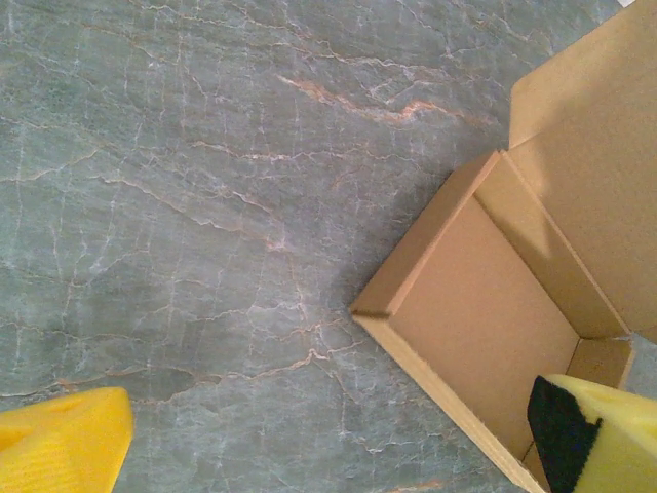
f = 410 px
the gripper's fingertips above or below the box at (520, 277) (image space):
below
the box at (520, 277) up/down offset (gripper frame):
87mm down
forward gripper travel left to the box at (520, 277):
207mm
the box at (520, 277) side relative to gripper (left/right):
right
